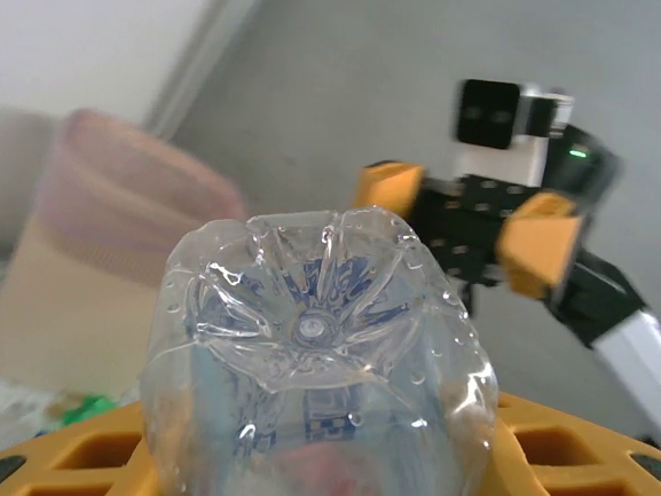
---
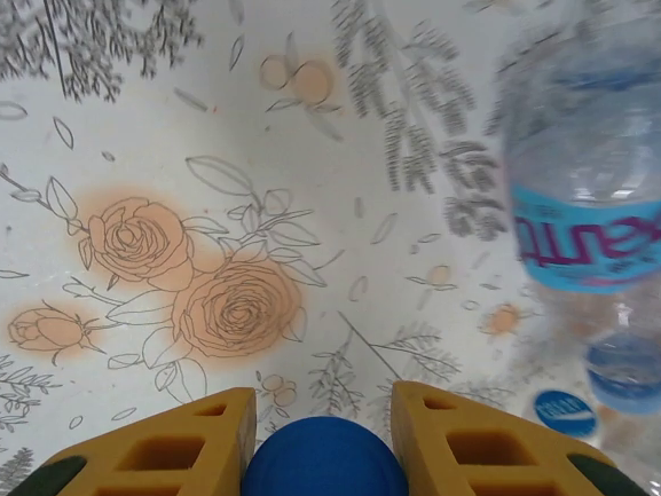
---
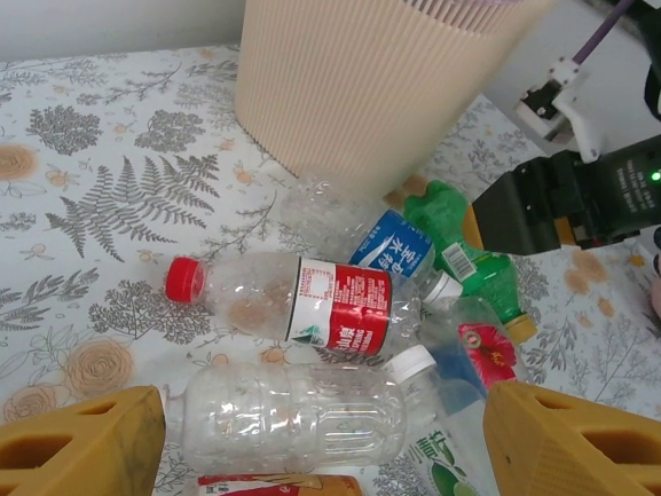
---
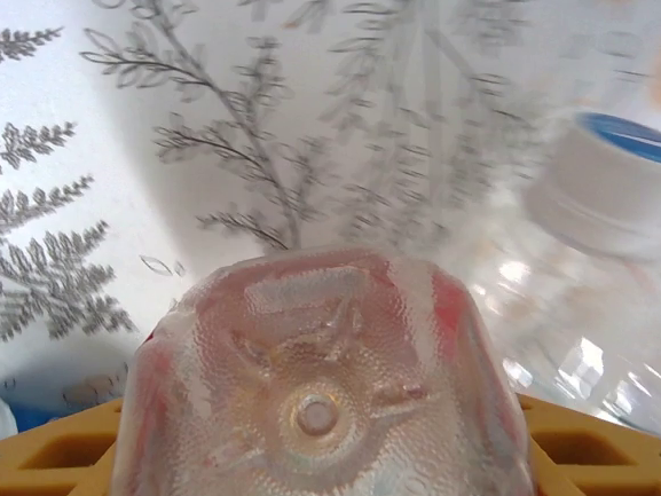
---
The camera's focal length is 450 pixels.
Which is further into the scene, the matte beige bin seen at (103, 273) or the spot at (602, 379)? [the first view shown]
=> spot at (602, 379)
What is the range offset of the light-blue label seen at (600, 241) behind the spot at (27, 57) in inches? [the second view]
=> 1.2
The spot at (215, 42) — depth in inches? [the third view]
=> 23.4
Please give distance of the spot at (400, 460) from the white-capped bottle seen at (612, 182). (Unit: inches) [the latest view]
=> 3.1
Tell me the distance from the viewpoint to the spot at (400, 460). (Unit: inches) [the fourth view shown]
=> 2.3
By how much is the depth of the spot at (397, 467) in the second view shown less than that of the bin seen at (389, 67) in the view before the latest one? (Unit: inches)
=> 9.9
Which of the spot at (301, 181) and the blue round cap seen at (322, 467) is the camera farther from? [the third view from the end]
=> spot at (301, 181)
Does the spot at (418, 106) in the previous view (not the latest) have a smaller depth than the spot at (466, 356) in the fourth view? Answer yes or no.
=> no
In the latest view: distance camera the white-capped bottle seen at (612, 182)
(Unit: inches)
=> 4.0
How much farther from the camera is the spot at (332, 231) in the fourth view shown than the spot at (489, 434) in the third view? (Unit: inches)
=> 1.5
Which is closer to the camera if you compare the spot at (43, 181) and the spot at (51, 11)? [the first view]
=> spot at (43, 181)
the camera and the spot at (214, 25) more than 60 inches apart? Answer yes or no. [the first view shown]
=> no
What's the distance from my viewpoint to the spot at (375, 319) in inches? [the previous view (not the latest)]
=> 12.0
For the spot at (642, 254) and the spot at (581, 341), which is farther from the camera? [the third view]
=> spot at (642, 254)
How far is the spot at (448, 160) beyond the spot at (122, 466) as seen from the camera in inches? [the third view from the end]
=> 3.5
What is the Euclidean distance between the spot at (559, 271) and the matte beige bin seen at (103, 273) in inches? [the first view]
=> 17.9
